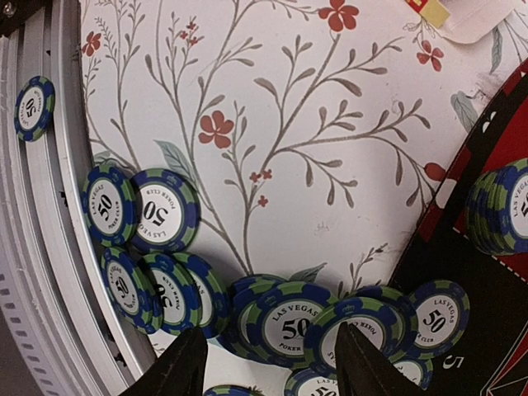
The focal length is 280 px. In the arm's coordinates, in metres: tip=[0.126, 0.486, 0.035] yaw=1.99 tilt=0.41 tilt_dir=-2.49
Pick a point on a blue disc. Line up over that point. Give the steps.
Blue disc: at (35, 101)
Spot straight below the gripper: (271, 329)
Offset right in the picture ≈ -0.135 m
Offset up in the picture ≈ 0.110 m
Picture right, in the arm's axes = (cos(yaw), sin(yaw)) = (cos(1.99), sin(1.99)) = (-0.407, 0.913)
Picture up, in the arm's axes = (-sin(yaw), cos(yaw)) = (-0.913, -0.407)
Move = offset right × picture right + offset up × picture up = -0.135 × (-0.407, 0.913) + 0.110 × (-0.913, -0.407) = (-0.045, -0.168) m
Target = tip + move = (0.126, 0.486) + (-0.045, -0.168) = (0.081, 0.318) m
Distance to move = √((-0.045)² + (-0.168)²) = 0.174 m
Already lined up (within 0.02 m)? 0.174 ≥ 0.02, so no
